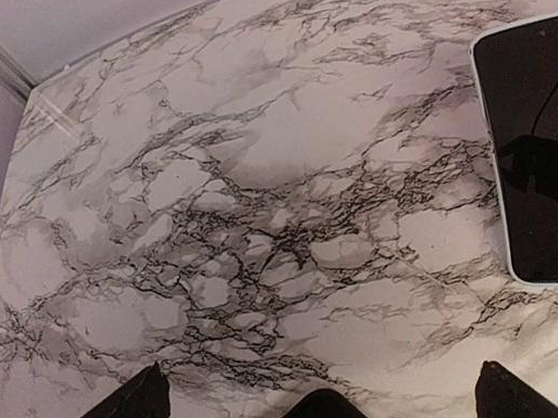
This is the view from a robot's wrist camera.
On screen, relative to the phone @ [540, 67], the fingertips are lower.
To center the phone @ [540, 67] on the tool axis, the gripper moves 4.7 inches to the right and 3.3 inches up.
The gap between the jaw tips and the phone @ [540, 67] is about 7.5 inches.
